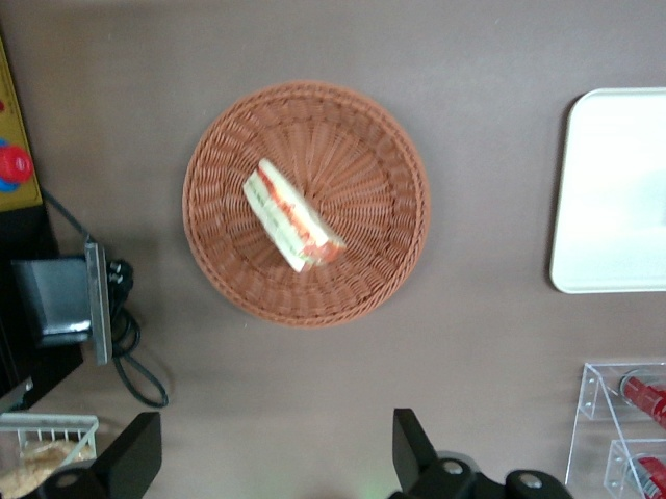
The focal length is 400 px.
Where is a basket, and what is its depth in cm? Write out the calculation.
Pixel: (331, 140)
Edge pixels: (183, 204), (429, 204)
Apparent size = 429 - 183 = 246 px
True size ≈ 29.5 cm
Depth = focal length * true size / apparent size = 400 * 29.5 / 246 = 48.0 cm
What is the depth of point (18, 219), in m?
0.480
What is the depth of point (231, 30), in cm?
47.9
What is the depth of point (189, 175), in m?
0.472
